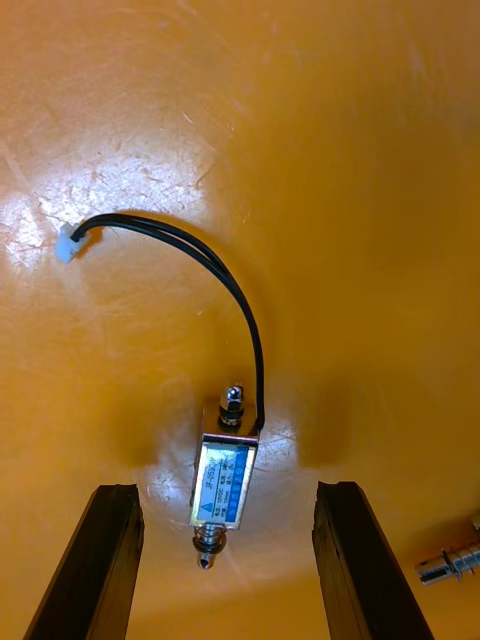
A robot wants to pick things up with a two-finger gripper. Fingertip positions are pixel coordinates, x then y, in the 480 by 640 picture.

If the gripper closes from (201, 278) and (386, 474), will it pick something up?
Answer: No

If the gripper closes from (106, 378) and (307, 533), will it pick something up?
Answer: Yes

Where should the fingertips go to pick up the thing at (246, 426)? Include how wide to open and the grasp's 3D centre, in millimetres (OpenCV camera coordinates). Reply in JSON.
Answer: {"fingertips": [[153, 473], [282, 488]], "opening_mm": 37, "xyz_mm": [-3, 48, 110]}

